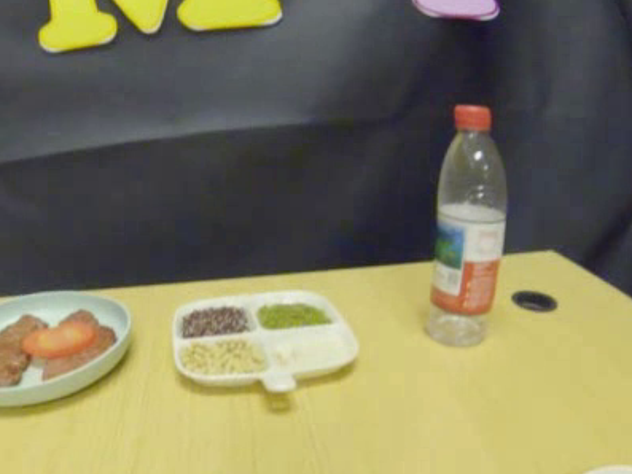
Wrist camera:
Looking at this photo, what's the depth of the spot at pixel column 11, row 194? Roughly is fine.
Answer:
65 cm
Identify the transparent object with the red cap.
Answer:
It is a plastic bottle with a red, white and blue-green label.
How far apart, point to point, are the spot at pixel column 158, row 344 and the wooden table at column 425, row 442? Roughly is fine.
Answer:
27 cm
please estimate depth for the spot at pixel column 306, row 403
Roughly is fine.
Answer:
37 cm
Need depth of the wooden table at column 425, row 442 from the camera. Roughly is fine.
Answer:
33 cm
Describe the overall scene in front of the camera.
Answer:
A light wooden table stands in front of a dark backdrop with parts of yellow and pink cut-out shapes at the top. On the table are a pale bowl of brown food topped with an orange-red slice, a white divided dish holding small grains, and a clear plastic bottle with a red cap.
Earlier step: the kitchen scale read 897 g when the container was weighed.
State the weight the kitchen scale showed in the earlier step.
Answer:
897 g
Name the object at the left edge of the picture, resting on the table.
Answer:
It is a pale, shallow bowl holding brown pieces of food and an orange-red slice.
